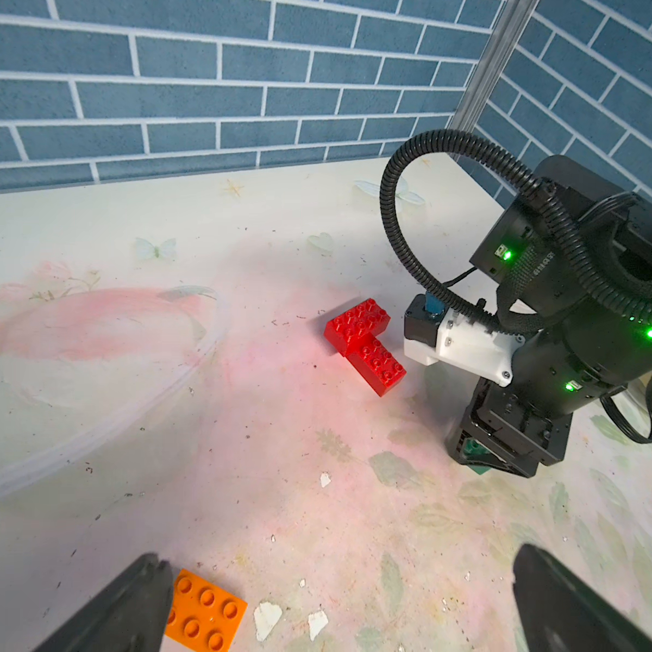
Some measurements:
Suppose the image is mirrored across its vertical midline. Is the orange lego near <206, 614> then right or left of centre? Answer: right
If the arm is centered on the red lego near <351, 331> and needs to be centered on the orange lego near <206, 614>, does it move left or right in the camera view? Answer: left
